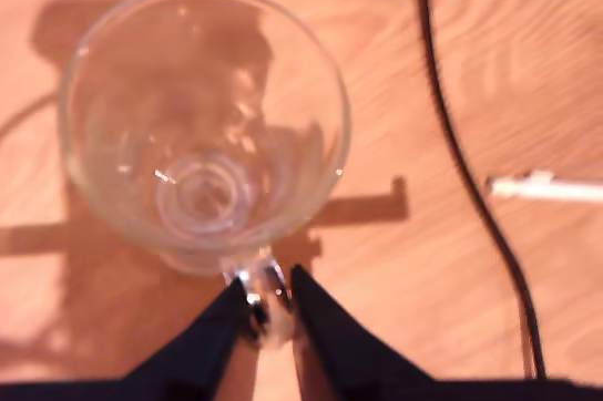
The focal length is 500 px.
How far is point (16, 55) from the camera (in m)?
0.217
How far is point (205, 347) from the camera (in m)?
0.090
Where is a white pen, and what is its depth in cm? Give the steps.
Pixel: (548, 188)
Edges: (544, 200), (545, 171)
Apparent size = sqrt((545 - 544)^2 + (200 - 171)^2) = 29 px
True size ≈ 1.4 cm
Depth = focal length * true size / apparent size = 500 * 1.4 / 29 = 24.1 cm
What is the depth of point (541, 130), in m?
0.253
